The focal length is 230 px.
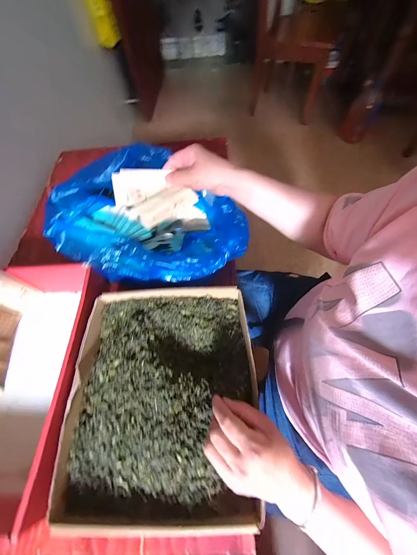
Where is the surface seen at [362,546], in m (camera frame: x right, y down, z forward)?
(0.171, 0.298, 0.253)

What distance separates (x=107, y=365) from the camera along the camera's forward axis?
0.381 m

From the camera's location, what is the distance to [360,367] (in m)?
0.238

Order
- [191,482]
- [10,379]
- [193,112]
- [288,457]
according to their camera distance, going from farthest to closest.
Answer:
[193,112] > [10,379] > [191,482] > [288,457]

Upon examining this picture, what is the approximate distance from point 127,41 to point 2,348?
1899 mm

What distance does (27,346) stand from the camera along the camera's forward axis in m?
0.506

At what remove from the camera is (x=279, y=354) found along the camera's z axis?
457 millimetres

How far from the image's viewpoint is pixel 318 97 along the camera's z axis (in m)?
1.572

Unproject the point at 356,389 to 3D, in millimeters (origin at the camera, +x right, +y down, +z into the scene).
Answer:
(158, 119, 243)

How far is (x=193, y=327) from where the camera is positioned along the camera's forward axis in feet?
1.414

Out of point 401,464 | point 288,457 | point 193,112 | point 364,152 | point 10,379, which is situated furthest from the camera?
point 193,112

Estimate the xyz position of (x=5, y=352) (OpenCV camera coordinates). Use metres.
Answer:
(-0.427, 0.157, 0.481)

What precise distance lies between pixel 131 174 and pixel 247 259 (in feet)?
3.096

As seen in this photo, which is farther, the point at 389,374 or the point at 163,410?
the point at 163,410

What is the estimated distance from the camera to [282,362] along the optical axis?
44.6 cm

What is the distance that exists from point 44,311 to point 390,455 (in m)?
0.650

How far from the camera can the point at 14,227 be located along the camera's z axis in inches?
44.37

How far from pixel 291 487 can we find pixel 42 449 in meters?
0.354

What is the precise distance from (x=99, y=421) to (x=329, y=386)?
0.334 metres

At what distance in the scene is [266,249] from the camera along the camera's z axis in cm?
122.6

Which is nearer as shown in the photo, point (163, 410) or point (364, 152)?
point (163, 410)

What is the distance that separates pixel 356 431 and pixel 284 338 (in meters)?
0.218
